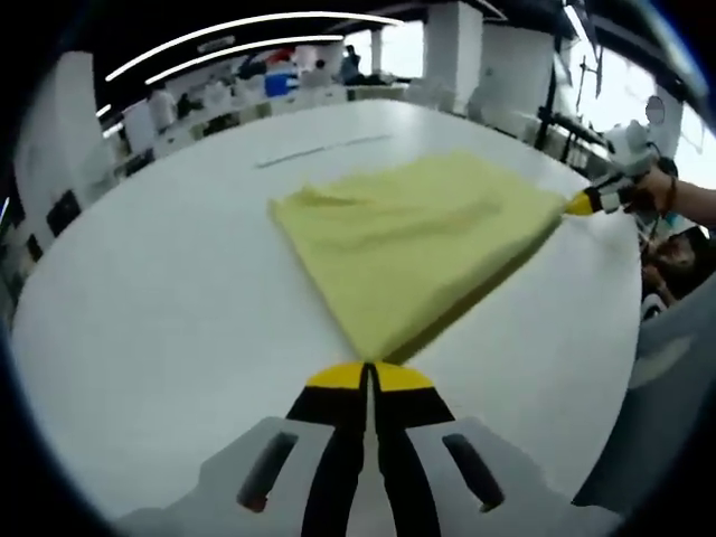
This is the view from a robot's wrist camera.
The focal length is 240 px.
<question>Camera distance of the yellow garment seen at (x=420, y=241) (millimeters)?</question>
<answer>201 millimetres</answer>
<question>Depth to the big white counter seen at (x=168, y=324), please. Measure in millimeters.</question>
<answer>145 millimetres</answer>
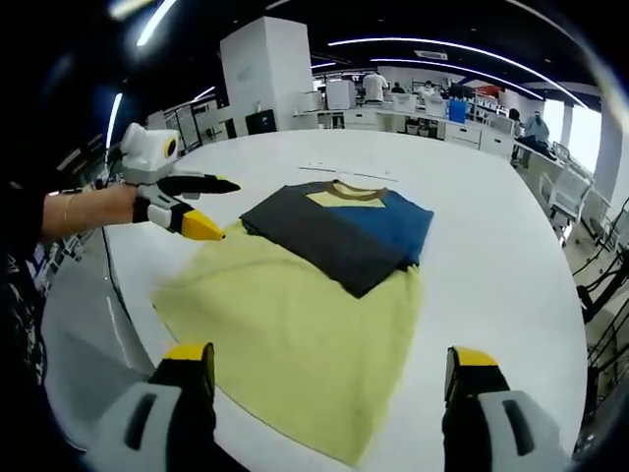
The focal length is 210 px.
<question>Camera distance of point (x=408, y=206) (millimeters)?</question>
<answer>363 millimetres</answer>
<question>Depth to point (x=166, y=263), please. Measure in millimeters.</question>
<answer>321 millimetres</answer>
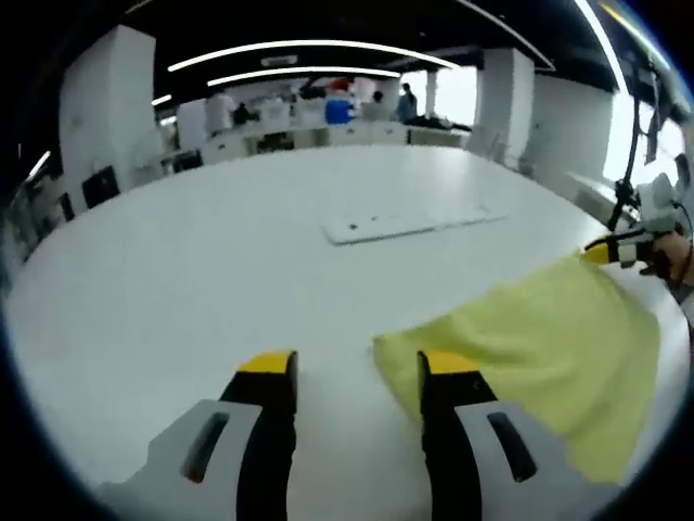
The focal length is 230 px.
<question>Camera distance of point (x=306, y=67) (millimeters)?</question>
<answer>4456 millimetres</answer>
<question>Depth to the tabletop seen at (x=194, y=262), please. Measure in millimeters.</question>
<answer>210 millimetres</answer>
